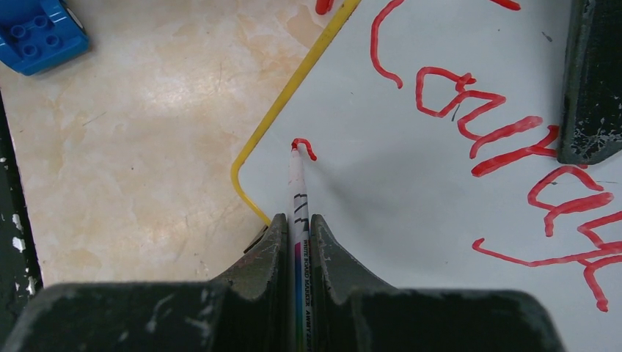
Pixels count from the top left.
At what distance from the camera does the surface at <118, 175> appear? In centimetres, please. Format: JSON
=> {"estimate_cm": 24.4}
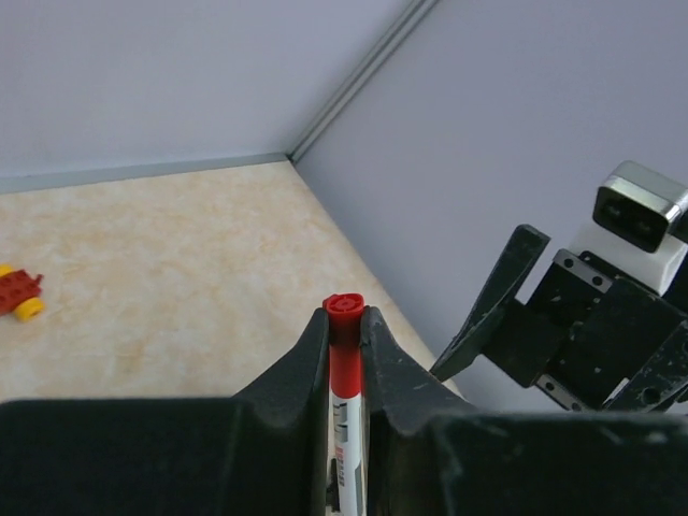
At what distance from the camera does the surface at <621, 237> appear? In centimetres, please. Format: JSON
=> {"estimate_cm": 27.2}
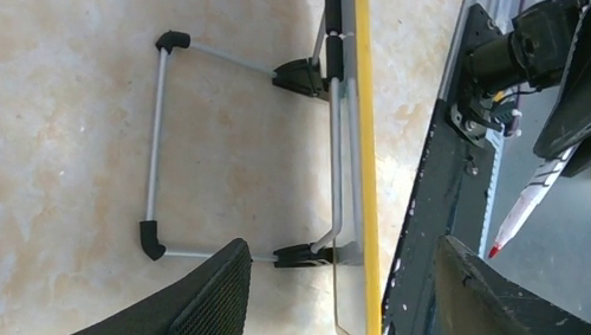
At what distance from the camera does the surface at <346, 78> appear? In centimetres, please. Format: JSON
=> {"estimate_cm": 24.7}
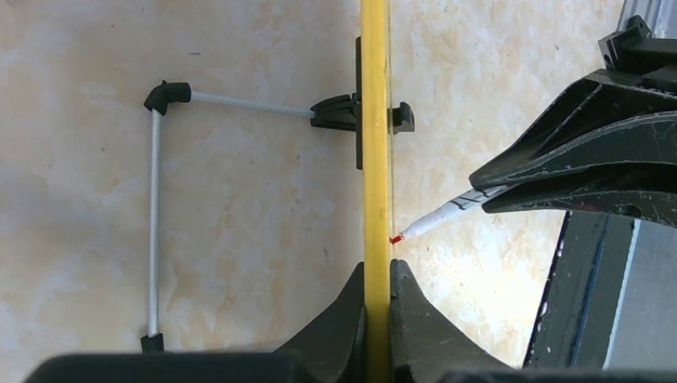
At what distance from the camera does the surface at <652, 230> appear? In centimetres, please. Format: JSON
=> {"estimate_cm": 53.5}
